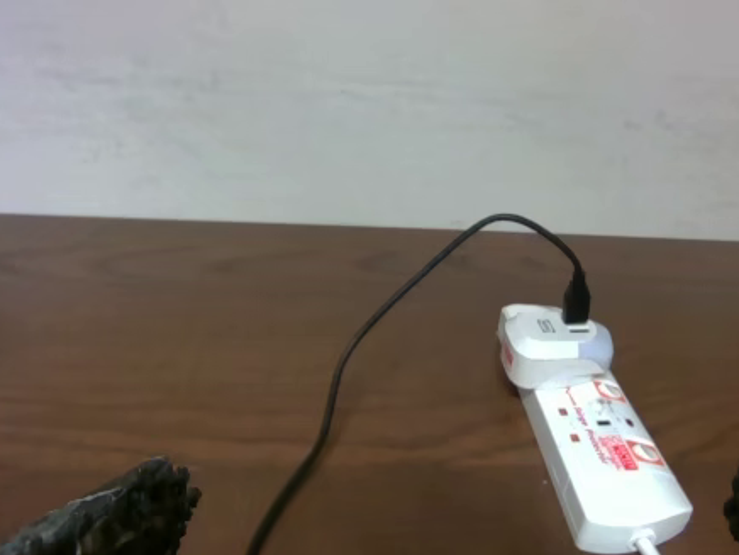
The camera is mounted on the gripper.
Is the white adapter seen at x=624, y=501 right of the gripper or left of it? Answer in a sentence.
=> The white adapter is positioned to the gripper's right.
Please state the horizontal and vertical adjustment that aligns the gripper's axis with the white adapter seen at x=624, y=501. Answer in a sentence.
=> You'd move 3.6 in right and 5.5 in down.
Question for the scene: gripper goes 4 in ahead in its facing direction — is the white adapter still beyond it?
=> Yes
